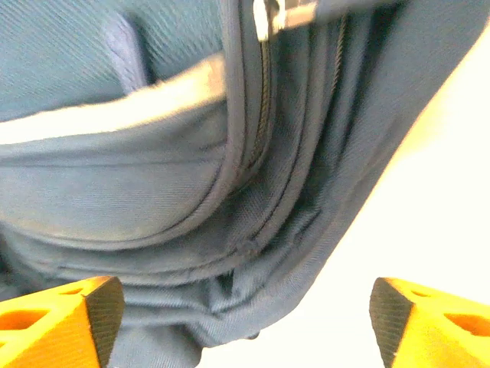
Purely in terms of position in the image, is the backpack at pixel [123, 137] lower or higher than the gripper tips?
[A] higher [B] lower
[A] higher

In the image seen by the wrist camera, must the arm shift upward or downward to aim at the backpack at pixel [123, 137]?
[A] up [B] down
[A] up

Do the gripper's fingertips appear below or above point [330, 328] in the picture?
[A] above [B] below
[A] above

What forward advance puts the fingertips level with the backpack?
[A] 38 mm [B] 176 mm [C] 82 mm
[A] 38 mm

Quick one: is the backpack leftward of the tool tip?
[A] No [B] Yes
[B] Yes

